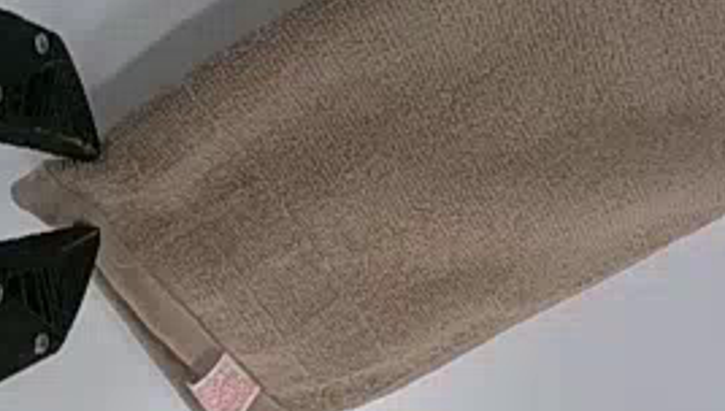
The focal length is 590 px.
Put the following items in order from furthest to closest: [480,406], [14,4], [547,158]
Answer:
[480,406]
[547,158]
[14,4]

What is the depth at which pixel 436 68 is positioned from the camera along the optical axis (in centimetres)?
21.0

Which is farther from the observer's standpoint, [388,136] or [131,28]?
[388,136]

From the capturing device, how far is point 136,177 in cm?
20.3

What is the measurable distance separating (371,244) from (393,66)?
0.069 m

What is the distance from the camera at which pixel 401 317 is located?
24.7 centimetres

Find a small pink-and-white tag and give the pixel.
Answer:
(223,393)

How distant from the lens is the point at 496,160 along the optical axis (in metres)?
0.225

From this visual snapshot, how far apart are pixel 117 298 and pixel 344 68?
0.415ft

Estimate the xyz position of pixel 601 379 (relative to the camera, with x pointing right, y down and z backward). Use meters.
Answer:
(0.112, 0.082, -0.293)

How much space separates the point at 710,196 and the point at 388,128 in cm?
13.3

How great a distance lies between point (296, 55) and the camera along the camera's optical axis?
0.196 meters

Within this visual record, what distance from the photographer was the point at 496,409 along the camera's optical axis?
29.0cm

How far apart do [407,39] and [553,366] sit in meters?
0.171

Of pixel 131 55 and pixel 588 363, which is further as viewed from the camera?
pixel 588 363

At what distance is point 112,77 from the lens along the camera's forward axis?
0.627ft

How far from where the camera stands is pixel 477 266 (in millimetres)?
244

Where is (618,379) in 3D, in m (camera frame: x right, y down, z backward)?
(0.120, 0.083, -0.295)
